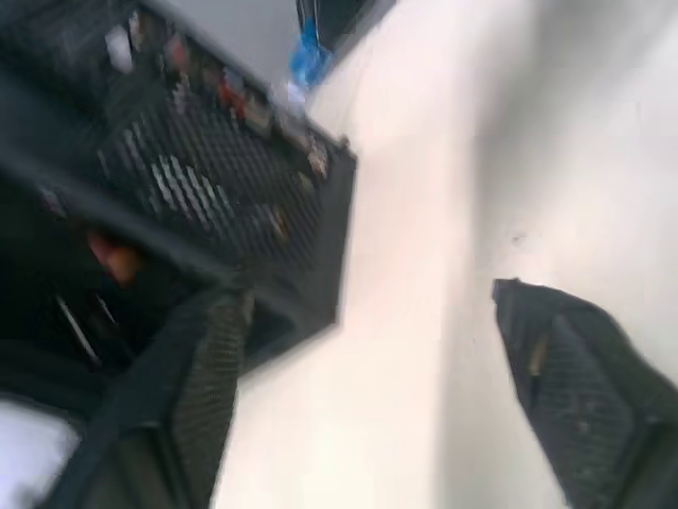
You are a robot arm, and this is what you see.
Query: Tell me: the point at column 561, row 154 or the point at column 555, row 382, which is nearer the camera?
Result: The point at column 555, row 382.
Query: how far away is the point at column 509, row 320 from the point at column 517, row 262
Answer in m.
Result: Approximately 0.083 m.
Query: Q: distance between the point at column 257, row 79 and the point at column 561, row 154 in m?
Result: Approximately 0.253 m.
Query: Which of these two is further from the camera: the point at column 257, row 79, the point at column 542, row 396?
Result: The point at column 257, row 79.
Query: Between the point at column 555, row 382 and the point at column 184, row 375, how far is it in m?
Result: Approximately 0.063 m.
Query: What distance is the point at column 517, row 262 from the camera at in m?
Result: Approximately 0.168 m.
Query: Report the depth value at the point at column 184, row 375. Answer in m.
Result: Approximately 0.063 m.
